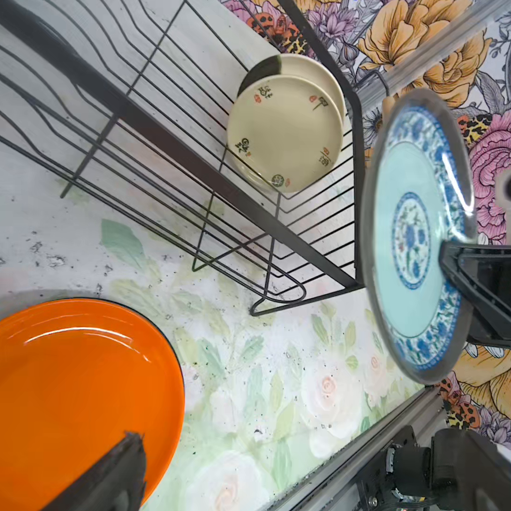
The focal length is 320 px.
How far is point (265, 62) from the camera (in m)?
0.395
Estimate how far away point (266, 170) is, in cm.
46.3
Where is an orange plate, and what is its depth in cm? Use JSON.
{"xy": [67, 377], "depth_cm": 22.9}
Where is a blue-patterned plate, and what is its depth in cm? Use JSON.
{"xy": [419, 195], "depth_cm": 19.8}
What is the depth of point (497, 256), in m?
0.228
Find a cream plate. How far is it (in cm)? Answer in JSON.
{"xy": [284, 128], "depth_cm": 42.1}
